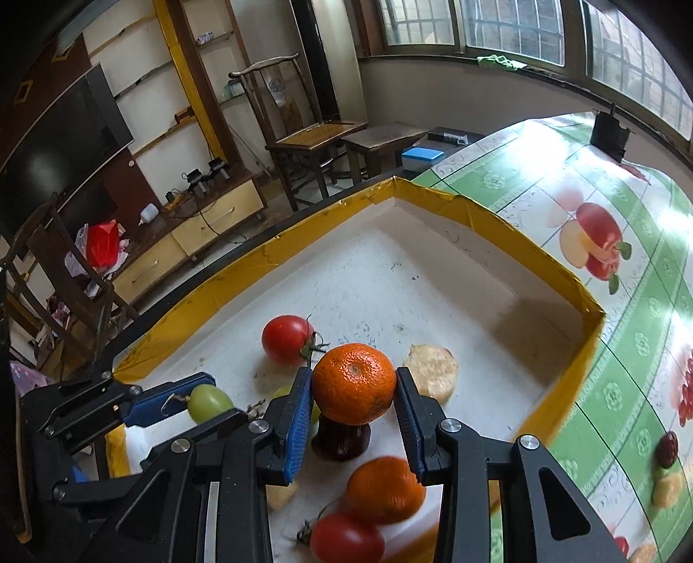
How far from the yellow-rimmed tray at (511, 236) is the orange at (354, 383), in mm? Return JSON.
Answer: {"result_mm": 126}
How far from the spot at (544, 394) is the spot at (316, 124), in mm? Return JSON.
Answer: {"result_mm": 1681}
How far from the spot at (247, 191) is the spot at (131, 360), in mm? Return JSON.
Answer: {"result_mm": 1509}
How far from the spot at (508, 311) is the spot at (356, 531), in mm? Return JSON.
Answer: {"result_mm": 153}
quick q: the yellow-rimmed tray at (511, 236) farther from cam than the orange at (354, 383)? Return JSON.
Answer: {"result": true}
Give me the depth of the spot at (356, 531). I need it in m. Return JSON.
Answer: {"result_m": 0.085}
